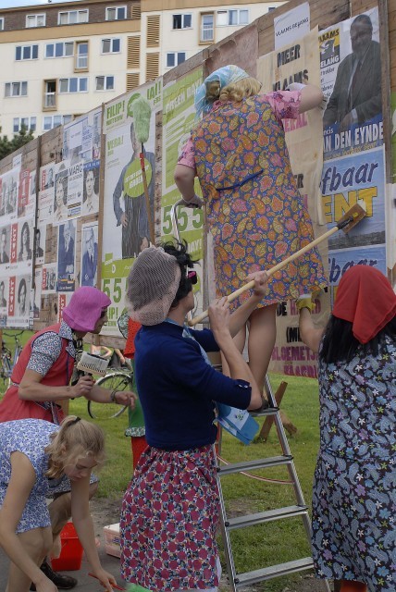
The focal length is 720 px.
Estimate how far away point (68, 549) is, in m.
4.066
